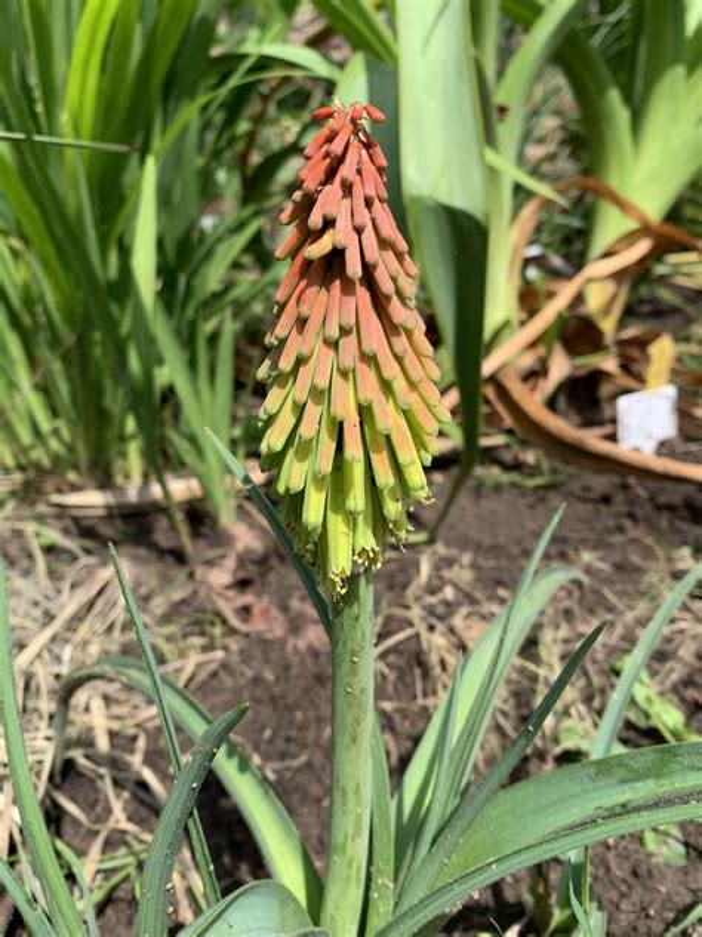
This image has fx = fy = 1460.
Where along the depth axis is the green grass blade near column 166, row 730, counting from the camera?
[A] 21 cm
[B] 5 cm
[C] 10 cm
[D] 45 cm
-> D
